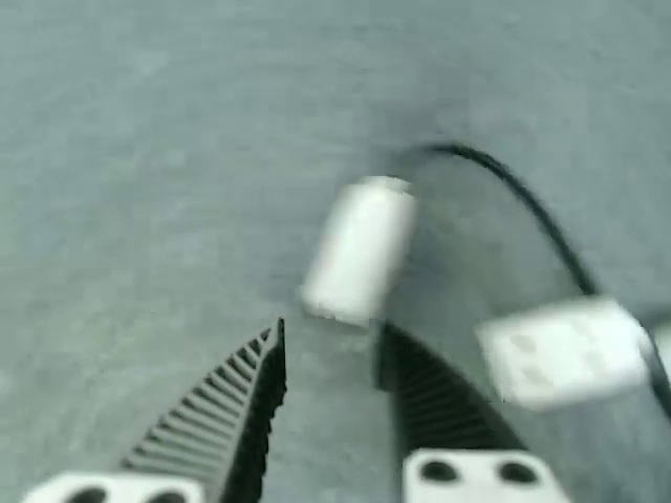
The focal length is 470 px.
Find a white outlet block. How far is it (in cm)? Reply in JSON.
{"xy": [556, 355], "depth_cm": 16.7}
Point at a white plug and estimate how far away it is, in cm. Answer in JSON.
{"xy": [369, 225], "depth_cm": 17.4}
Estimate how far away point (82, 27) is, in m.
0.214
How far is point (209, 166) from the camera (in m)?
0.199
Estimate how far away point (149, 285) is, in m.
0.188
